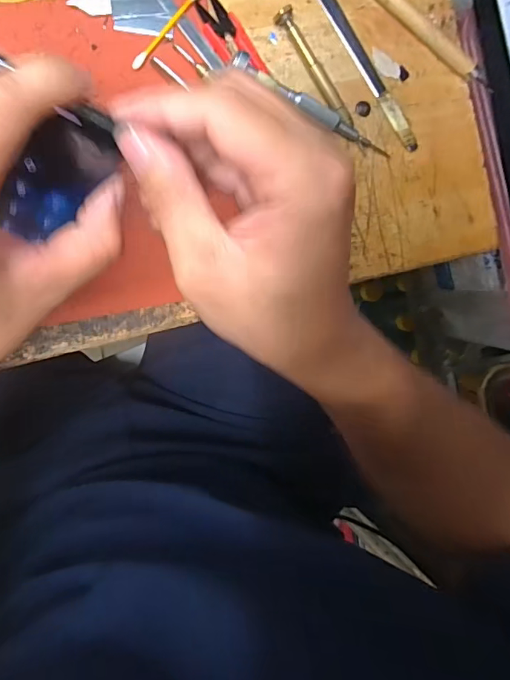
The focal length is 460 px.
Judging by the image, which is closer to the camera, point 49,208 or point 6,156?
point 6,156

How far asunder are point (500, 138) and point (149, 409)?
39.2cm

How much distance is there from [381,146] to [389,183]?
0.088ft

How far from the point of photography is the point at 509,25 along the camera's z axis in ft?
1.13

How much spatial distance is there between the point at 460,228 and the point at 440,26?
0.473ft

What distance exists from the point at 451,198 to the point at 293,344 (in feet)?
0.75

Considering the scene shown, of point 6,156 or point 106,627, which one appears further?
point 106,627

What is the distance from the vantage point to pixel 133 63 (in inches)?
10.60

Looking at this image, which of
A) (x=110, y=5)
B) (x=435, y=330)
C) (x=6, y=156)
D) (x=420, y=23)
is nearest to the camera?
(x=6, y=156)

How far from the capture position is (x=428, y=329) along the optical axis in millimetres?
557

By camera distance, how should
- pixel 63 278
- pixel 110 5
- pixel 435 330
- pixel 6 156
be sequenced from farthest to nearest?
pixel 435 330 → pixel 110 5 → pixel 63 278 → pixel 6 156

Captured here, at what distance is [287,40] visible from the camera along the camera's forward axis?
30.3 cm

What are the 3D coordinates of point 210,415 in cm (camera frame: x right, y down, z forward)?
(-5.0, 7.3, 49.2)

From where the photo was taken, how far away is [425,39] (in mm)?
322

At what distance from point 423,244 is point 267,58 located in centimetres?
17.0

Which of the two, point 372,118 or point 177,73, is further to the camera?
point 372,118

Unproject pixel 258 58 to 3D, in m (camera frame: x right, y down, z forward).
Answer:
(0.002, -0.191, 0.296)

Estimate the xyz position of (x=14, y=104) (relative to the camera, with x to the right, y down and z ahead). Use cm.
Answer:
(-7.8, -7.7, 13.2)

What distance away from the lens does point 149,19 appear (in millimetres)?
268

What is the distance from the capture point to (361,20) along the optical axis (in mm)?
317

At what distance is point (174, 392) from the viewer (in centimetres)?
51.4

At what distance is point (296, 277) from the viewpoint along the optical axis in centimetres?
17.1

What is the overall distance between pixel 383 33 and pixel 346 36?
2.8 cm
